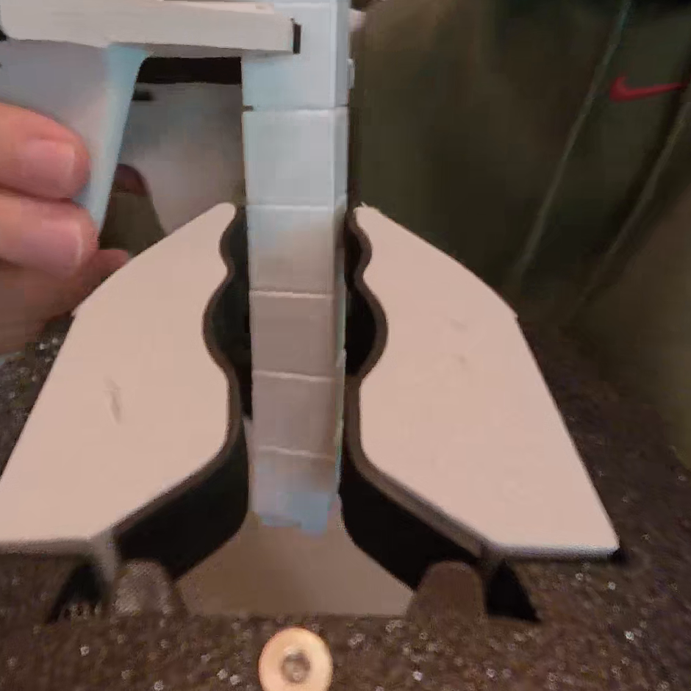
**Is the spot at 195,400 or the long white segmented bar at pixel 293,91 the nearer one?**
the spot at 195,400

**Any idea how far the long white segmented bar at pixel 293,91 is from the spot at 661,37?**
approx. 28.1 centimeters

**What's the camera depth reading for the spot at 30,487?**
approx. 6.8 centimeters

